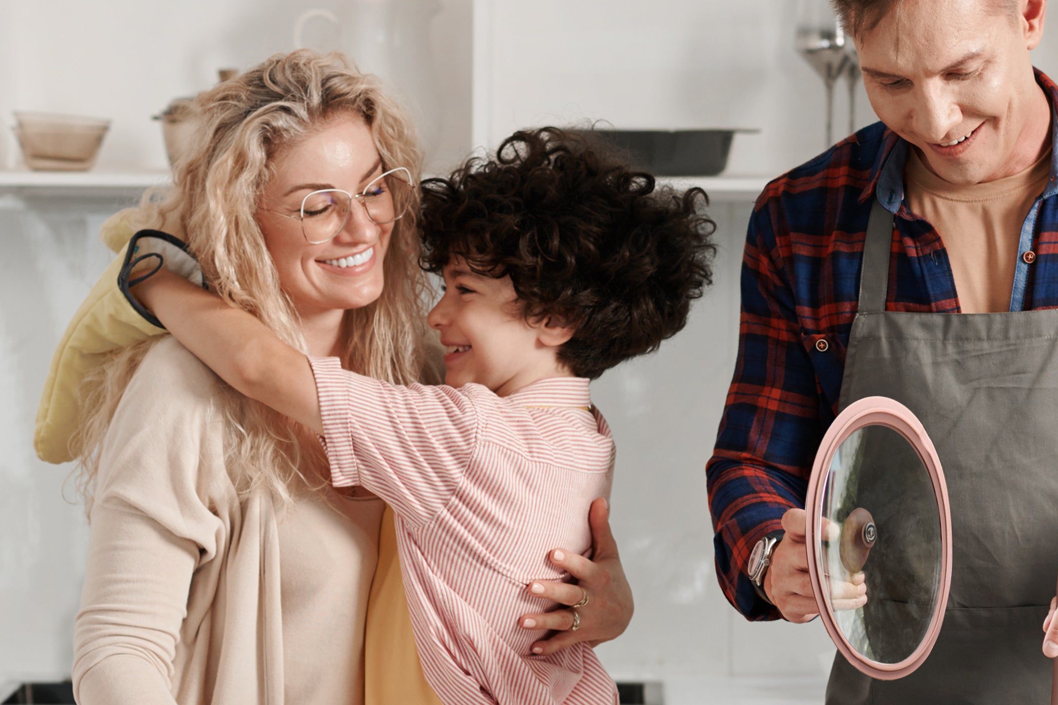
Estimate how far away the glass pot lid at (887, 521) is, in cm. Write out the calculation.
Opposite edges: (878, 397), (878, 679)
Physical size ≈ 24.6 cm
Apparent size = 679 − 397 = 282 px
Focal length ≈ 4060 px
Distance from the camera = focal length × physical size / apparent size = 4060 × 24.6 / 282 = 354.2 cm
